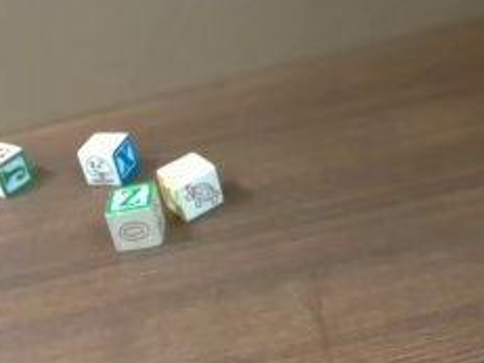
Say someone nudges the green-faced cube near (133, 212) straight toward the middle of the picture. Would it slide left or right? Right
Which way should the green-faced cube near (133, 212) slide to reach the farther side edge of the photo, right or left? Right
